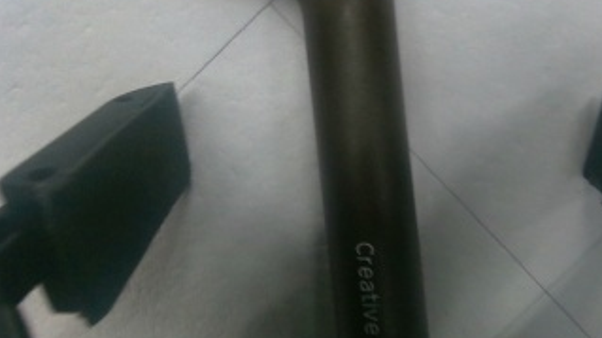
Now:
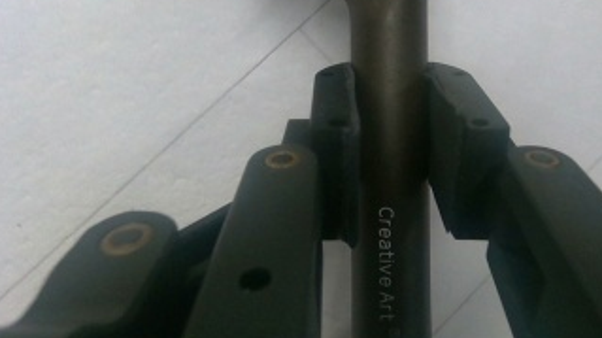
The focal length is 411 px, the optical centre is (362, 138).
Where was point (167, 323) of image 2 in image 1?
on the gripper
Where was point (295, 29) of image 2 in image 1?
[264, 5]
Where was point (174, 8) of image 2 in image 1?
out of view
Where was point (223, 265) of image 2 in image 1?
on the gripper
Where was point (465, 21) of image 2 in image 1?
out of view
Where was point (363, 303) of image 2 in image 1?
moved
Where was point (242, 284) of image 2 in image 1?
on the gripper
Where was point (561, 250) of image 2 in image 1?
on the gripper
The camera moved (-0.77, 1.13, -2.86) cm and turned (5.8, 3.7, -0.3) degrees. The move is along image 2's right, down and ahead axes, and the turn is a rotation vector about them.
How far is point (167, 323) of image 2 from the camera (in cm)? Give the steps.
Same point in image 1: it moves with the camera, so can't triangulate
Depth ≈ 5.8 cm
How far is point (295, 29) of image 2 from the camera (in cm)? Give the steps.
Same point in image 1: (264, 5)
Lens distortion: small
Without the rotation = (264, 5) rotated by (-5.8, -3.7, 0.3) degrees = (239, 47)
Shift in x = 239 − 295 = -56 px
Pixels from centre = 239 − 362 = -123 px
Depth = (focal length × move right − pixels from centre × move ahead) / shift = (411 × (-0.77) − (-123) × (-2.86)) / (-56) = (-316.47 − 351.78) / (-56) = -668.25 / (-56) = 11.9 cm
